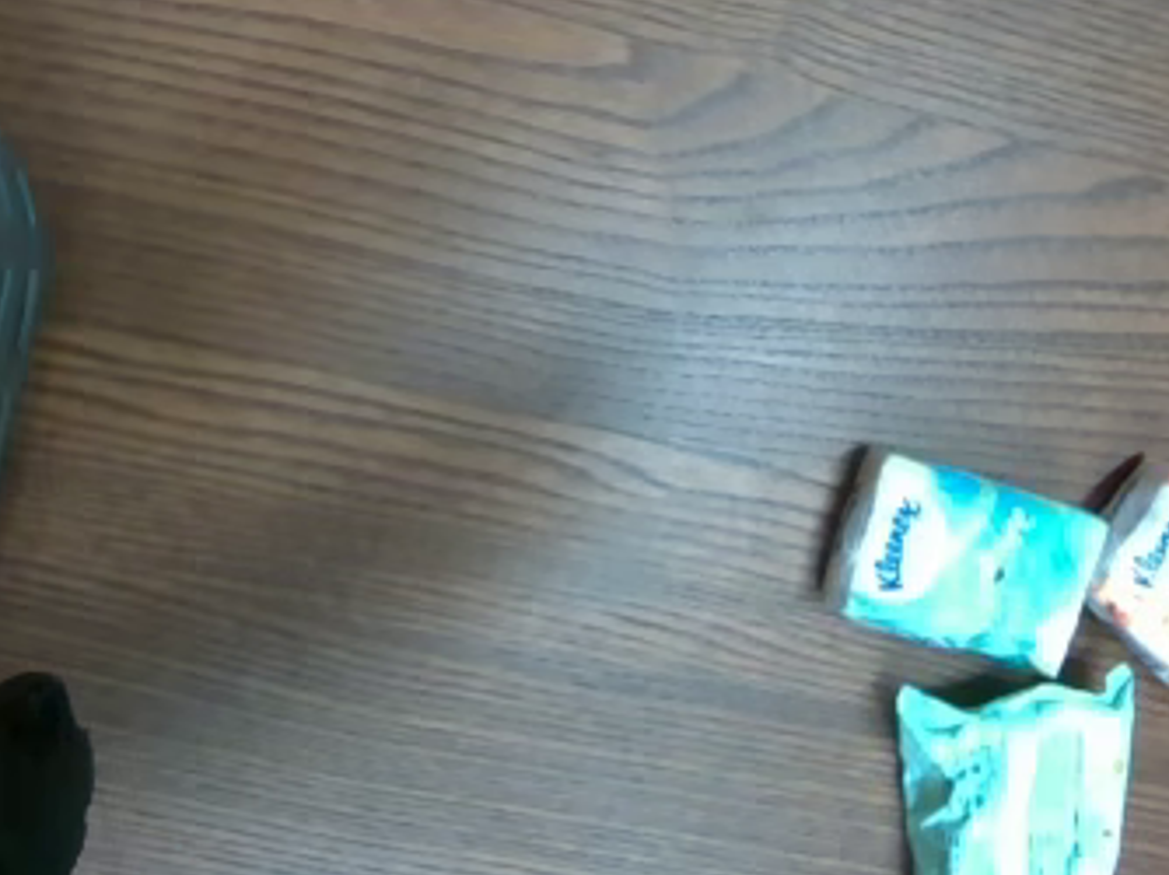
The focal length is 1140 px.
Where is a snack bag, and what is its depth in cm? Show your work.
Location: (1013, 764)
Opposite edges: (909, 819), (1123, 817)
Apparent span = sqrt((1123 - 909)**2 + (819 - 817)**2) = 214 px
Real span ~ 6.7 cm
Distance = focal length * real span / apparent span = 1140 * 6.7 / 214 = 35.7 cm
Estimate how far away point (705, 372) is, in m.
0.362
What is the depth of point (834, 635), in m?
0.368
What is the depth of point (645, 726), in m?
0.359
